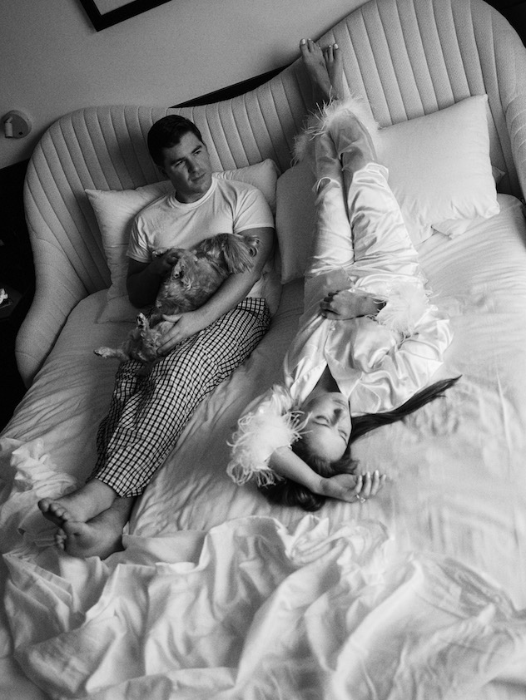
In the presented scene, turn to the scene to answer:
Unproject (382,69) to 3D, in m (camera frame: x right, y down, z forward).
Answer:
(0.44, -1.04, 2.30)

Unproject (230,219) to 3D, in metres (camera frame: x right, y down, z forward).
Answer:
(-0.12, -0.47, 2.25)

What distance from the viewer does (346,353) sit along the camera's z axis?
1669 mm

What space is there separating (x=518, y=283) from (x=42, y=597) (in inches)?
59.0

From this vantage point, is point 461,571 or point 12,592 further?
point 12,592

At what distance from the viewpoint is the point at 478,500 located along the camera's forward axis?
1271mm

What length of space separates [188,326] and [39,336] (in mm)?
860

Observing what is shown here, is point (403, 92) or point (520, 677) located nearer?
point (520, 677)

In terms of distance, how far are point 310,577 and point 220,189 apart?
152 centimetres

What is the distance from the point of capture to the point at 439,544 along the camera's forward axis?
1237mm

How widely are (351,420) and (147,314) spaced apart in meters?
1.01

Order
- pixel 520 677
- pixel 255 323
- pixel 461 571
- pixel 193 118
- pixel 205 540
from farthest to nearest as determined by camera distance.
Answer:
pixel 193 118, pixel 255 323, pixel 205 540, pixel 461 571, pixel 520 677

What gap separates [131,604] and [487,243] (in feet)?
5.02

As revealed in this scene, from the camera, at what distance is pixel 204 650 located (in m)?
1.18

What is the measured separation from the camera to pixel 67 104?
2739 millimetres

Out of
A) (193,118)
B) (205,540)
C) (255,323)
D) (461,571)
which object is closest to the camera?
(461,571)

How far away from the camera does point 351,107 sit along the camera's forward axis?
7.20ft

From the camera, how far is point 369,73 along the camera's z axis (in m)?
2.32

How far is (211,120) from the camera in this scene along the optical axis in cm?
251

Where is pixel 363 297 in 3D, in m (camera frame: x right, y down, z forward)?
(0.28, -0.15, 1.75)

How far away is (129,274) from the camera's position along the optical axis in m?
2.43

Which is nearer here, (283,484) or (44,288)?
(283,484)

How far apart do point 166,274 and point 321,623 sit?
1.36 meters
